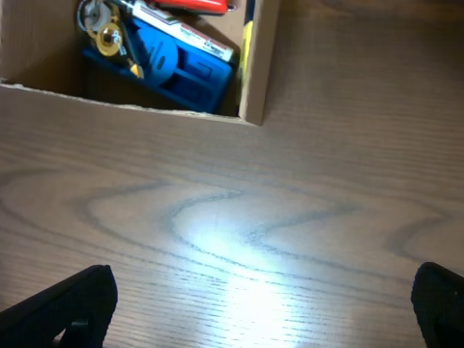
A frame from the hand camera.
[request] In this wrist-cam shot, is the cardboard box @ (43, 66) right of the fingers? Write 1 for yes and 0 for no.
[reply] 0
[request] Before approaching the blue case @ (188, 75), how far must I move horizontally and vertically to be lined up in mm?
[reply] left 69 millimeters; up 33 millimeters
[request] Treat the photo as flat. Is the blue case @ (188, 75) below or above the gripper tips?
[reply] above
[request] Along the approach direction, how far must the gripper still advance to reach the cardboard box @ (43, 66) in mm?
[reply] ~205 millimeters
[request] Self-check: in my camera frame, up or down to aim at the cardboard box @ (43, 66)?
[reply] up
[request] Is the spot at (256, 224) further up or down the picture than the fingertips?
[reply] up
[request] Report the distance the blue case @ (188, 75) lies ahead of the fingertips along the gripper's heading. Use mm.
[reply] ~227 millimeters
